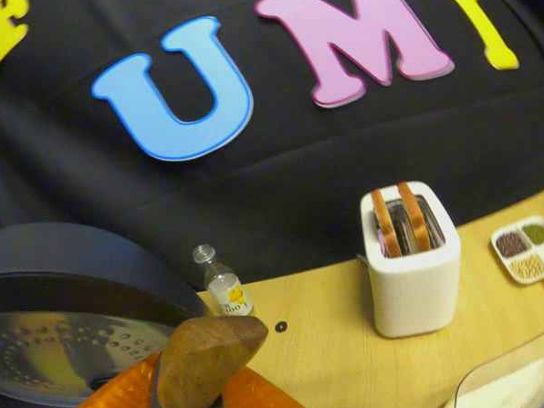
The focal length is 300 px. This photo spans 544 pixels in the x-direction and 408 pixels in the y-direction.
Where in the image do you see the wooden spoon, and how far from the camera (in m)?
(199,376), 0.081 m

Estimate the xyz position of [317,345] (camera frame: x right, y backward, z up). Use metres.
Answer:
(0.098, -0.465, -0.277)

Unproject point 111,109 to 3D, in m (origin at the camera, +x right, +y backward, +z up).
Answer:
(-0.355, -0.578, 0.264)

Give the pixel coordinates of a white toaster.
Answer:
(411,262)

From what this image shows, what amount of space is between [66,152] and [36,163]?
0.320 ft

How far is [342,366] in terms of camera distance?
0.40 m

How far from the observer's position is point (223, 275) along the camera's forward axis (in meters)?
0.50

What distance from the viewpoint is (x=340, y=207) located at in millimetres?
674

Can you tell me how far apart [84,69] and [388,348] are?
2.922ft

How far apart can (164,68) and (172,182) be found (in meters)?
0.31

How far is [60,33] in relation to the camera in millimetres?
468

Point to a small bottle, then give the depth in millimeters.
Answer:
(226, 288), 500 millimeters

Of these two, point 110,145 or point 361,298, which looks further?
point 110,145

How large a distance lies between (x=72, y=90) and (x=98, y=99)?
7.9cm

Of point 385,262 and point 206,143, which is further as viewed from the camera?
point 206,143

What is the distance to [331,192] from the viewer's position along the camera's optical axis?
2.158 ft

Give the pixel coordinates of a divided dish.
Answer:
[529, 251]

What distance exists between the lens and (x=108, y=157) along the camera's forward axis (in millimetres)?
618

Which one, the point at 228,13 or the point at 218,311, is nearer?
the point at 228,13

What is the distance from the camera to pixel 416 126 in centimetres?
55.4

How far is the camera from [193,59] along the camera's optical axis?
541mm
